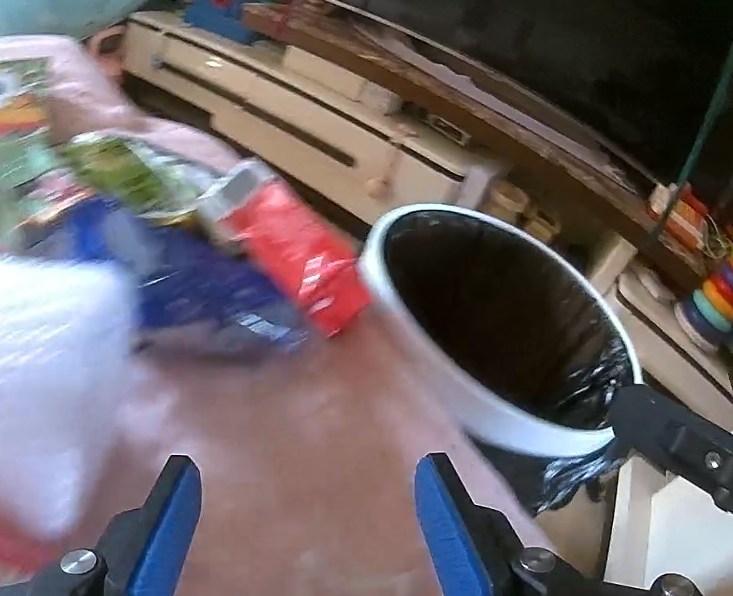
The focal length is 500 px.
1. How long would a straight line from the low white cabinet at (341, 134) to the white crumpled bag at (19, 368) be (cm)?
I'd say 104.3 cm.
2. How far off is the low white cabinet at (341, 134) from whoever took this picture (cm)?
Depth: 106.8 cm.
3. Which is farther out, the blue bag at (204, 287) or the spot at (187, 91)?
It's the spot at (187, 91).
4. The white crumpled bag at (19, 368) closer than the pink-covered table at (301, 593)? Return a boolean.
True
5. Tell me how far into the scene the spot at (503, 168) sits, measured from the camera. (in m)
1.003 m, roughly.
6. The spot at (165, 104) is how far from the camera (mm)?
1308 mm, roughly.
